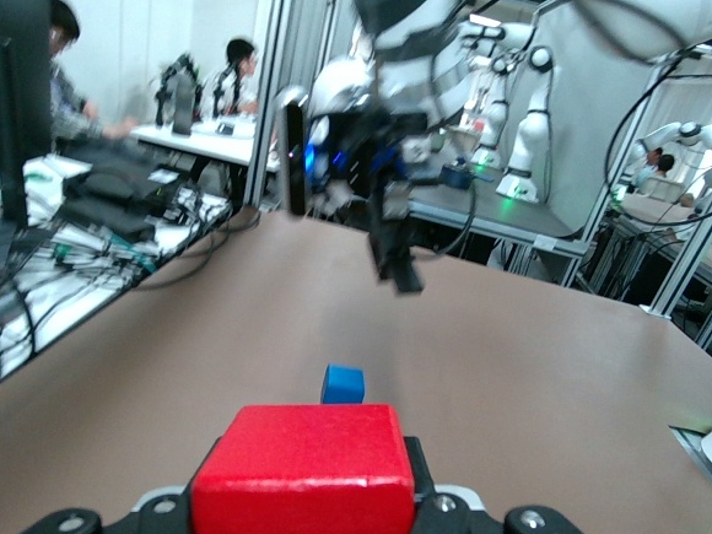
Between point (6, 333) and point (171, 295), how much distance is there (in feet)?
0.84

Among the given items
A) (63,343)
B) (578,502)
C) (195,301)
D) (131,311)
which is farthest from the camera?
(195,301)

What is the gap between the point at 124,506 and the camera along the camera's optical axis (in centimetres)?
43.3

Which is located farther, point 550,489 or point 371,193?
point 550,489

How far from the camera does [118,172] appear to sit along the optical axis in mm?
1160

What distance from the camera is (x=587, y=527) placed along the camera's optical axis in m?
0.56

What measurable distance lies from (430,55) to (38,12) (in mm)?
864

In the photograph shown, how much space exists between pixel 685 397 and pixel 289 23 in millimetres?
1249

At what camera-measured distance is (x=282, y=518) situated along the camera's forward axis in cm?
10.4

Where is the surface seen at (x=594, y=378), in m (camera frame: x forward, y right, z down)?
(0.912, 0.459, 0.215)

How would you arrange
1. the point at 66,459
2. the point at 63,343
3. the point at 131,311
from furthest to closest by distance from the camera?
the point at 131,311 → the point at 63,343 → the point at 66,459

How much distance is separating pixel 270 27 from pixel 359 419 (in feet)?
4.18

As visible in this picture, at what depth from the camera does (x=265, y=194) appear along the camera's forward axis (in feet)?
4.73

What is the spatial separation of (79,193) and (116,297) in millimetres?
400

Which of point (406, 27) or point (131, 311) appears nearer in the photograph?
point (406, 27)

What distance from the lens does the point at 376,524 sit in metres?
0.10

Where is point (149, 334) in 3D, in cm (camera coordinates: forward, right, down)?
(69.9, -30.9, 10.1)

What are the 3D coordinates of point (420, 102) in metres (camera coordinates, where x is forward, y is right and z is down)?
(0.495, 0.066, -0.169)

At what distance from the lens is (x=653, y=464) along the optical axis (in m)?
0.70

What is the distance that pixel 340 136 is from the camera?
500 mm

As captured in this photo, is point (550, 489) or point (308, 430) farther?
point (550, 489)

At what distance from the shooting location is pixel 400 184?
1.660 feet

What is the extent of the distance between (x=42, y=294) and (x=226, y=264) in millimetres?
349
